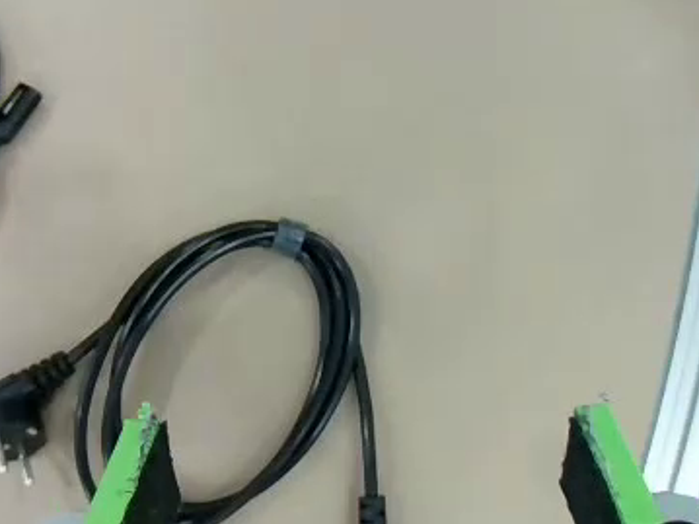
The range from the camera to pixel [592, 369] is 13.2 inches.
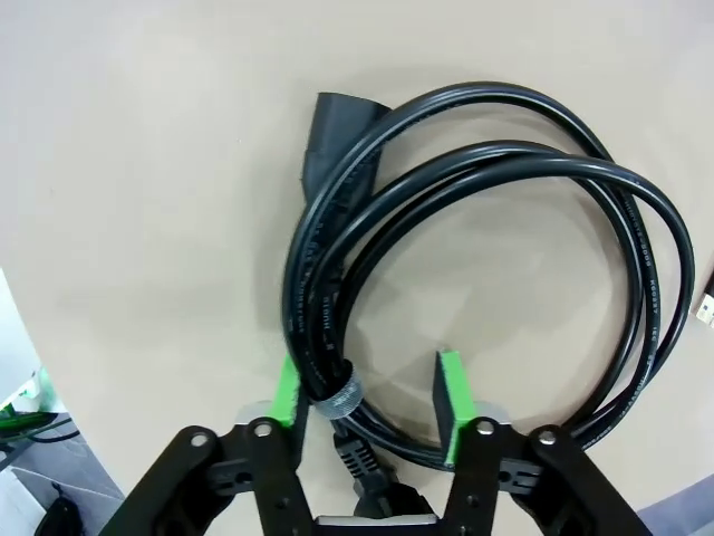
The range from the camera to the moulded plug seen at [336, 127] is 4.5 inches.
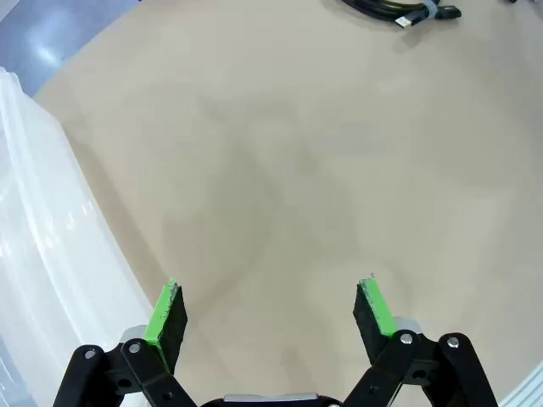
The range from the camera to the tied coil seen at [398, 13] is 9.5 inches.
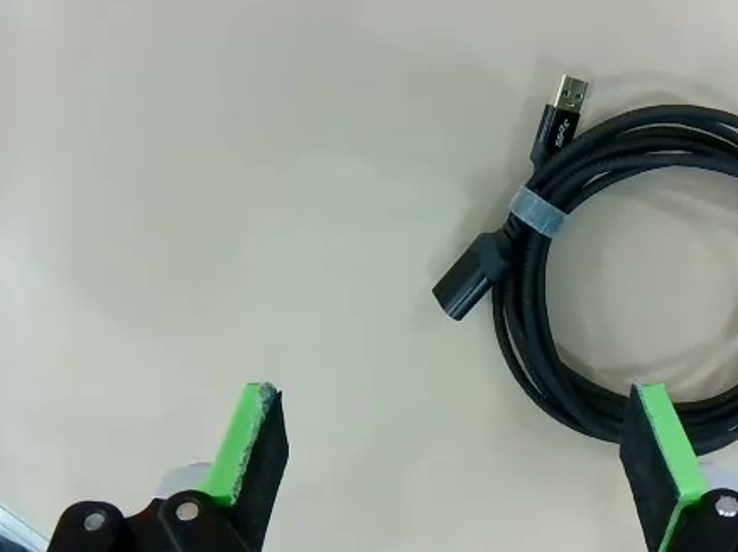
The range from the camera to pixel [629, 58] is 8.0 inches.
